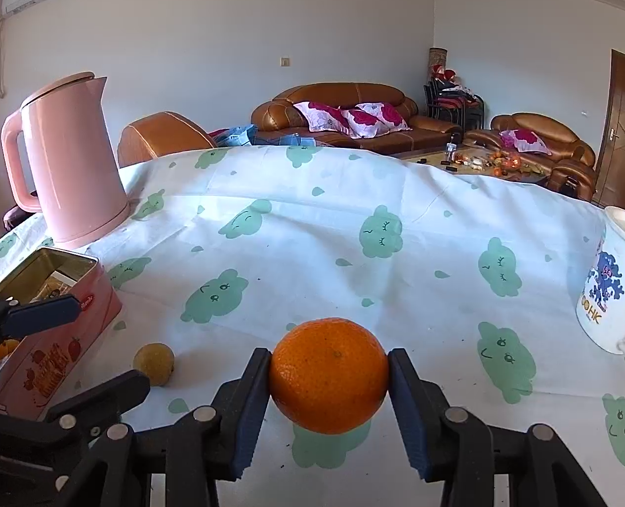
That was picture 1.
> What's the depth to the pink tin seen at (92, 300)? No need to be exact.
0.19 m.
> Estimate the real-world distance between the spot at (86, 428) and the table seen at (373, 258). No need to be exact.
0.24 m.
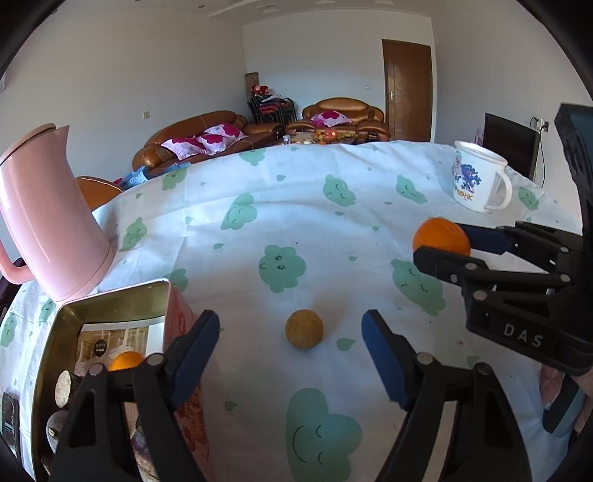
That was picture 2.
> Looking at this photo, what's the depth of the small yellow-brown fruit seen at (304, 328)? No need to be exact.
0.14 m.
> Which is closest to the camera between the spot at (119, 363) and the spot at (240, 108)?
The spot at (119, 363).
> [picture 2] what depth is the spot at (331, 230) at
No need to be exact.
0.25 m.
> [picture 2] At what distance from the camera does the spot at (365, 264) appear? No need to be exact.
0.21 m.
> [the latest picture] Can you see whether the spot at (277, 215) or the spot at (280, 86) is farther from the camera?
The spot at (280, 86).
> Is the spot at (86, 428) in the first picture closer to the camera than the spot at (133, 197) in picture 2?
Yep.
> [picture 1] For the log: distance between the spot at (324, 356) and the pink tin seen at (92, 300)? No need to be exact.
0.20 m.
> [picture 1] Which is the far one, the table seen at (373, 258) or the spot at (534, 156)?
The spot at (534, 156).
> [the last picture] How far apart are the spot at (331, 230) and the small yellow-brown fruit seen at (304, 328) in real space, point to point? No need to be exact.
0.14 m.
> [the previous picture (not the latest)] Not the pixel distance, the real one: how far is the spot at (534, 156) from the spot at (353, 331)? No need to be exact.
3.16 m.
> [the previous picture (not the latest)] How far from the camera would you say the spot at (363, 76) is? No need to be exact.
3.03 m.
